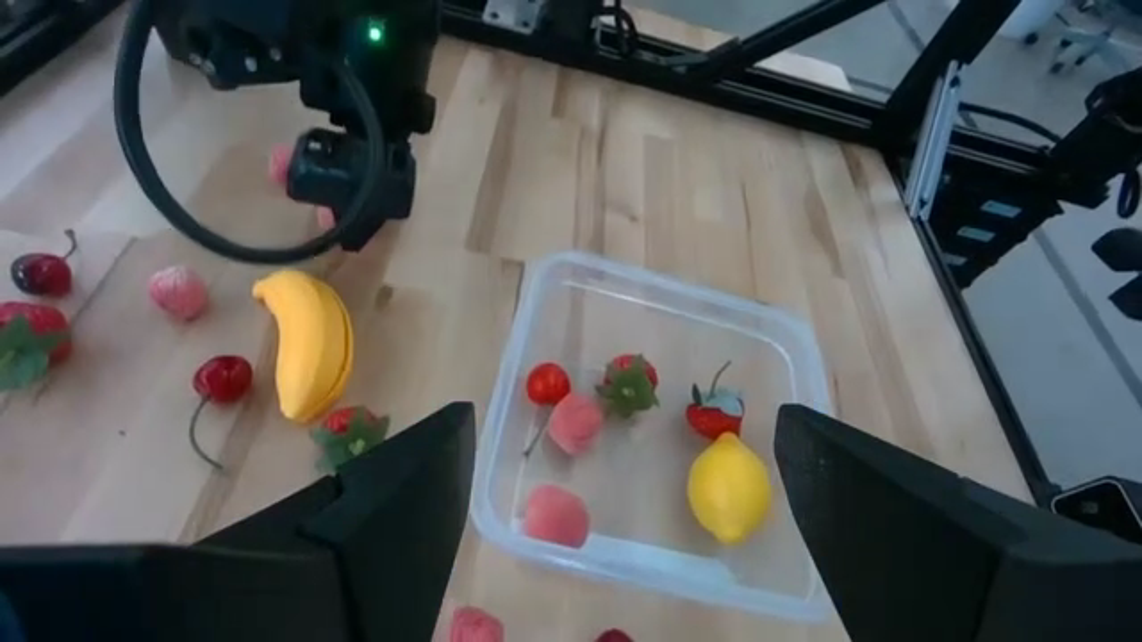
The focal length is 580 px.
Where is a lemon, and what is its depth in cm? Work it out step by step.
Position in the image: (727, 489)
Endpoints: (697, 458), (761, 523)
Size in pixels = sqrt((761 - 697)**2 + (523 - 458)**2) = 91 px
Actual size ~ 4.4 cm
Depth = focal length * actual size / size in pixels = 580 * 4.4 / 91 = 28.0 cm
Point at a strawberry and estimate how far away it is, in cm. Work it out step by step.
Position in the image: (716, 412)
Endpoints: (686, 416), (740, 395)
Size in pixels = sqrt((740 - 686)**2 + (416 - 395)**2) = 58 px
Actual size ~ 3.4 cm
Depth = focal length * actual size / size in pixels = 580 * 3.4 / 58 = 34.0 cm
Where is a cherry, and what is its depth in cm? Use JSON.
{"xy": [41, 273], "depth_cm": 29.4}
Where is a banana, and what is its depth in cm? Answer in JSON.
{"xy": [304, 302], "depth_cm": 30.8}
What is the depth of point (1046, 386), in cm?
182.7
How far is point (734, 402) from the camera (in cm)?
33.2
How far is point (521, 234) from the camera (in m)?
0.418
